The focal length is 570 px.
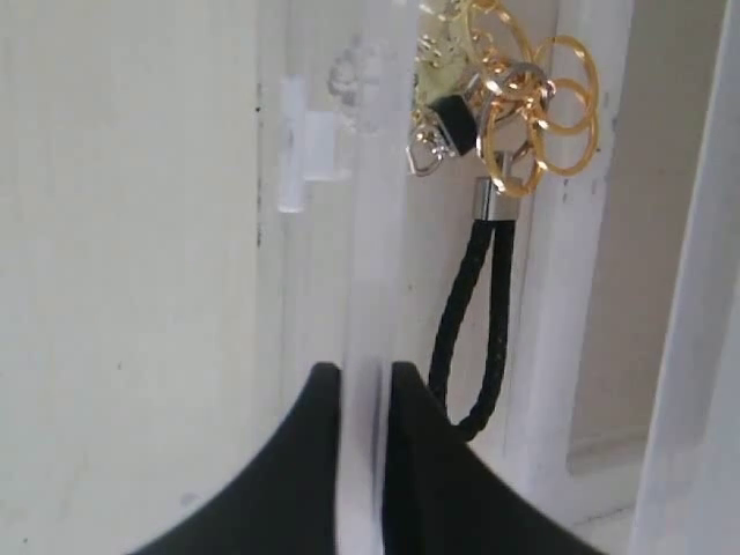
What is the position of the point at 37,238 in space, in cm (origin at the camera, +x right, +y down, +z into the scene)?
(-7.7, -0.3, 13.5)

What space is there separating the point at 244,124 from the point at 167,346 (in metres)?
0.061

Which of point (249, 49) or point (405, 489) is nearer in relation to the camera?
point (405, 489)

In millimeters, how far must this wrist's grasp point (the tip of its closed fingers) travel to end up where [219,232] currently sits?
58

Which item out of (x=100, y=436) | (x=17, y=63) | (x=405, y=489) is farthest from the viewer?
(x=100, y=436)

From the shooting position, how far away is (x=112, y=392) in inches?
5.92

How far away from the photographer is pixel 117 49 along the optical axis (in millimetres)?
133

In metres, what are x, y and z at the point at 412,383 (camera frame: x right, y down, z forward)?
(0.008, 0.024, 0.104)

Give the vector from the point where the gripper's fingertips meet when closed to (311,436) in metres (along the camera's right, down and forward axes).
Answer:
(-0.008, -0.004, -0.034)

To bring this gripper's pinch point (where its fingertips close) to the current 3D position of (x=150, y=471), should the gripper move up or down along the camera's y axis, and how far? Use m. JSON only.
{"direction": "down", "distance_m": 0.029}

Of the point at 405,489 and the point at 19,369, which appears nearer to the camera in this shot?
the point at 405,489

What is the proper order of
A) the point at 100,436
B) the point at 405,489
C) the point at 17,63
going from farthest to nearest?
the point at 100,436, the point at 17,63, the point at 405,489

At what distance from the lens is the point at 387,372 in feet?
0.358

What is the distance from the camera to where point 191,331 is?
14.9cm

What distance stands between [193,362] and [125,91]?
7.0 cm

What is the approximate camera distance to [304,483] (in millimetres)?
74

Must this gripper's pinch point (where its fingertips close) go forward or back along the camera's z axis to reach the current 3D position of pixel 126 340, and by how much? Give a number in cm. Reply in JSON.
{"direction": "forward", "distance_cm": 2.6}

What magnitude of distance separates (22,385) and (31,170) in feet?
0.173

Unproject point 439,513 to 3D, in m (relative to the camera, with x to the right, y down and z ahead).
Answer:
(0.009, 0.031, 0.068)

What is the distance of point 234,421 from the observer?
160 mm

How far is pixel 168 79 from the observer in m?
0.139

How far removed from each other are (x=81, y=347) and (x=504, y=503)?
11.5 centimetres

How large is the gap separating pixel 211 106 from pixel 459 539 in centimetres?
11.6

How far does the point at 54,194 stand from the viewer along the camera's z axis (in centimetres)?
13.4

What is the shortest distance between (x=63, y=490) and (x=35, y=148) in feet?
0.290

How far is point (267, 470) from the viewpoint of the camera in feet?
0.251
